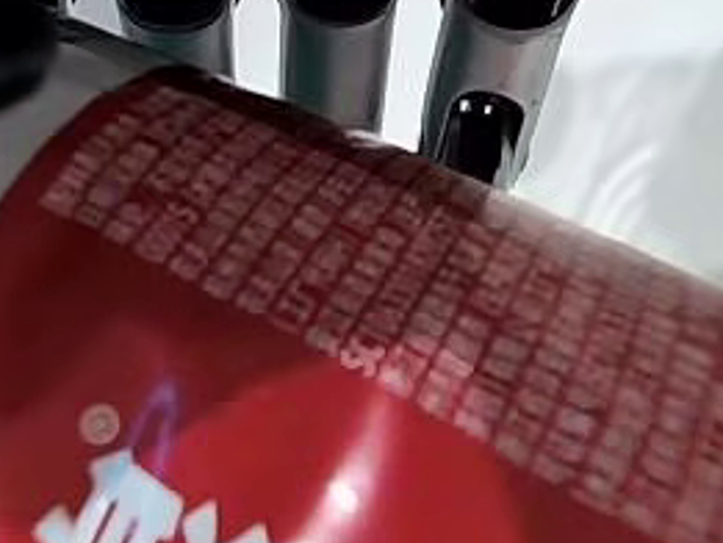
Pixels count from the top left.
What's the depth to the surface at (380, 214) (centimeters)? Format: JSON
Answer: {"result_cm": 8.0}
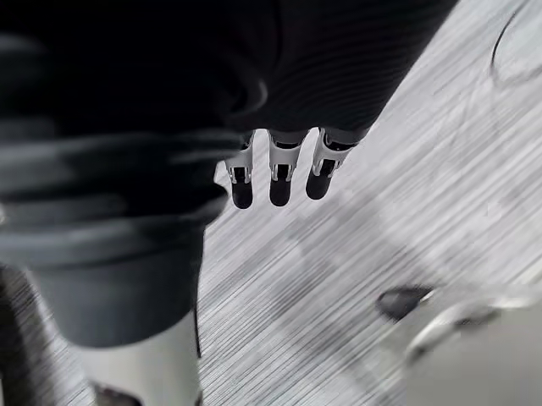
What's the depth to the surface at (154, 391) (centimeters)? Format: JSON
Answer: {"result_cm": 6.6}
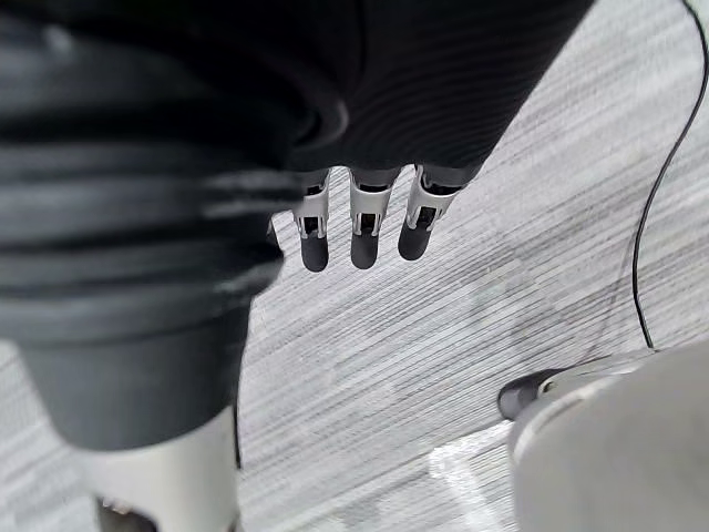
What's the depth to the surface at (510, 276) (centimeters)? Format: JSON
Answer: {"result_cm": 51.7}
